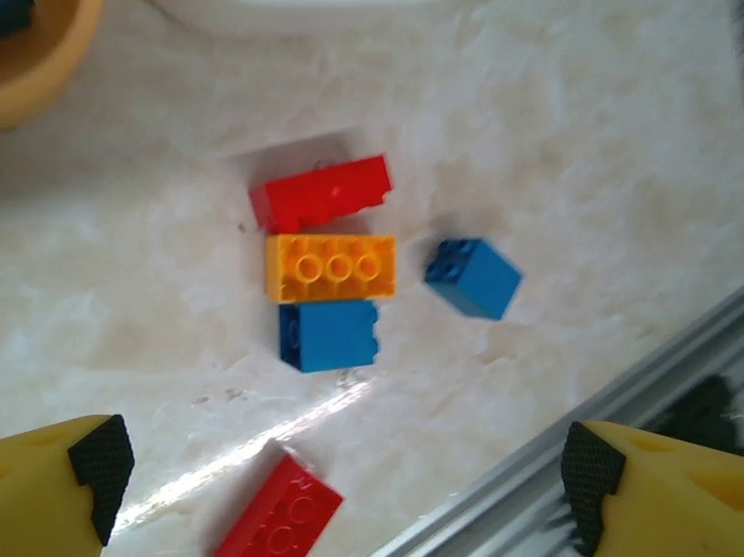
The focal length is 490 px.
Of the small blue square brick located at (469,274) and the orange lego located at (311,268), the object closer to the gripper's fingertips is the orange lego.
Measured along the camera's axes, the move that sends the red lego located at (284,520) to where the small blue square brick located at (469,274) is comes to 9.6 cm to the right, 11.6 cm up and 3.3 cm forward.
